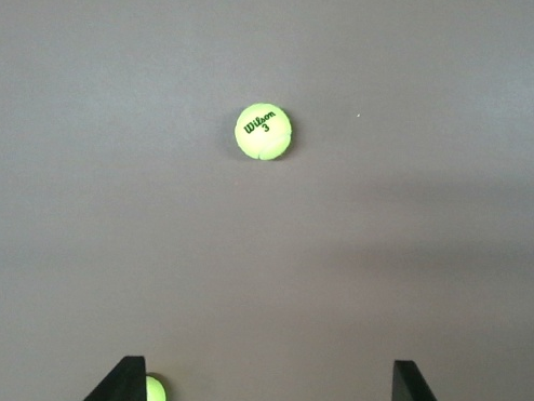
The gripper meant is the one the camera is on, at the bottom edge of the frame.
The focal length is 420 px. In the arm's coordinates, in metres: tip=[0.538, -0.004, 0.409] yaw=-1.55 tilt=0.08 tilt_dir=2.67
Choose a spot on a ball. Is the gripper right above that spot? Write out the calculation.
Ball: at (263, 128)
Where the gripper would land: (300, 222)
Error right in the image ≈ -0.040 m
Error up in the image ≈ 0.123 m
Image right, in the arm's axes = (cos(yaw), sin(yaw)) = (cos(-1.55), sin(-1.55)) = (0.021, -1.000)
Image up, in the arm's axes = (-sin(yaw), cos(yaw)) = (1.000, 0.021)
Move = error right * image right + error up * image up = -0.040 * (0.021, -1.000) + 0.123 * (1.000, 0.021) = (0.122, 0.043) m
Target = tip + move = (0.538, -0.004) + (0.122, 0.043) = (0.660, 0.039) m
Distance to move = sqrt(0.122^2 + 0.043^2) = 0.129 m
Lined up (within 0.02 m)? 0.129 >= 0.02, so no
